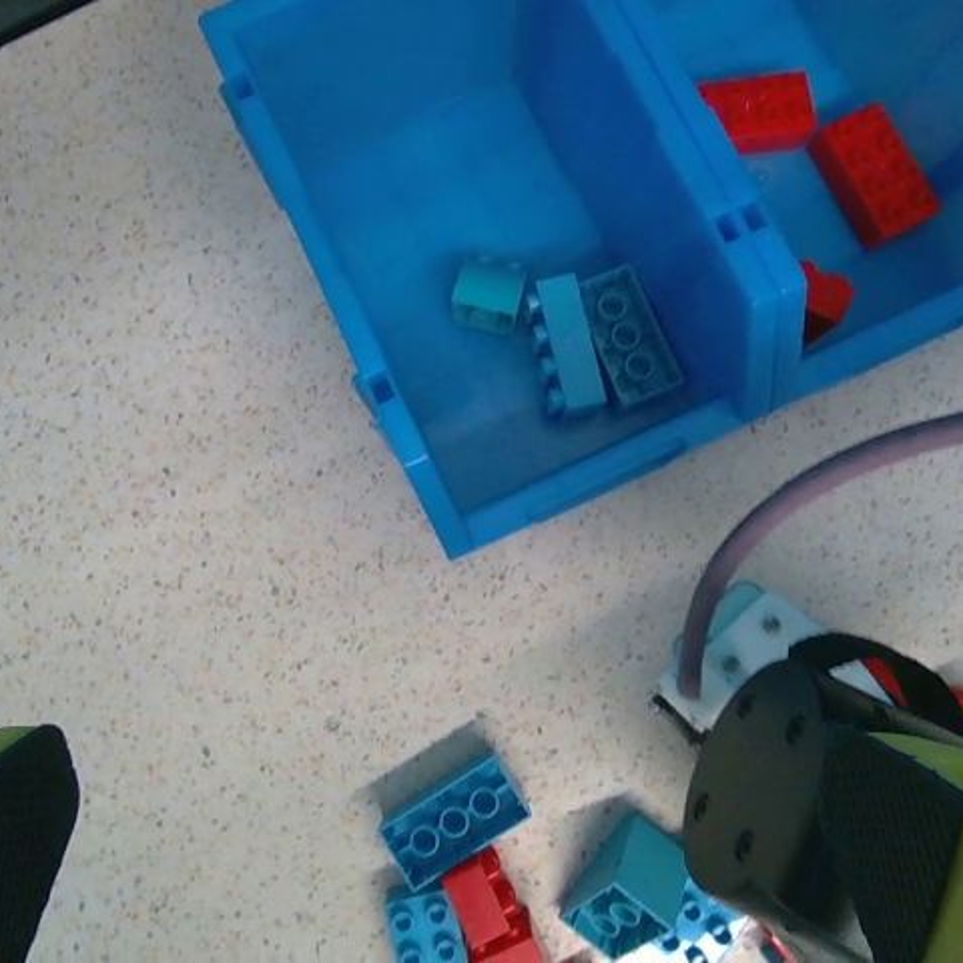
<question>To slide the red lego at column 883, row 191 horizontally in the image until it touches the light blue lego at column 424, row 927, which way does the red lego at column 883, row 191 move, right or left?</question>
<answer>left</answer>
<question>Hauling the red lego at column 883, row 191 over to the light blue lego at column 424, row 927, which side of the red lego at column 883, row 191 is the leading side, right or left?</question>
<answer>left</answer>
